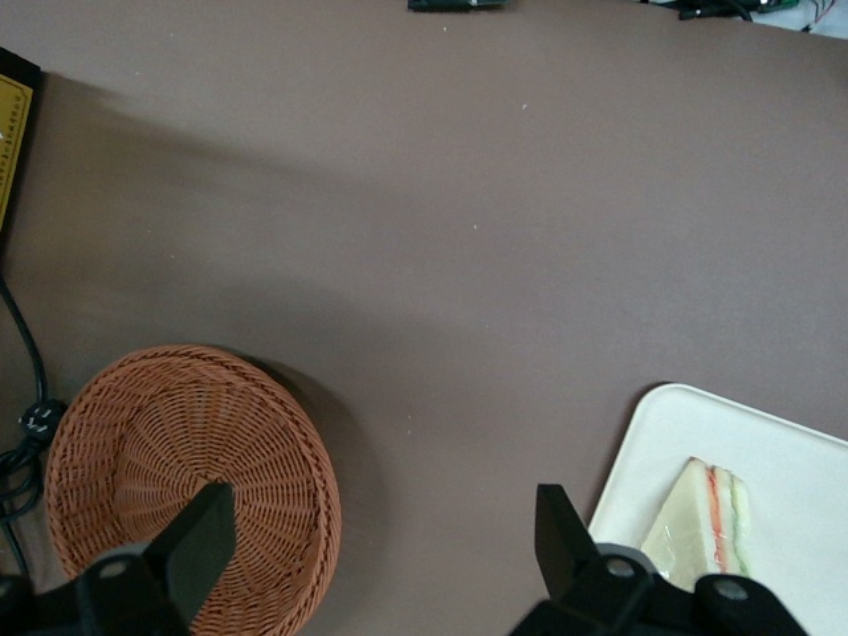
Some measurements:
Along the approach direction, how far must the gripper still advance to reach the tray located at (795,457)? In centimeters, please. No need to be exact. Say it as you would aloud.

Twenty-four centimetres

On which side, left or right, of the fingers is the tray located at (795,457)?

Right

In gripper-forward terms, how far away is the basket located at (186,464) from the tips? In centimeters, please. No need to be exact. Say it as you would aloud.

Thirty-two centimetres

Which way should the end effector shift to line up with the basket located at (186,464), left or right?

Left

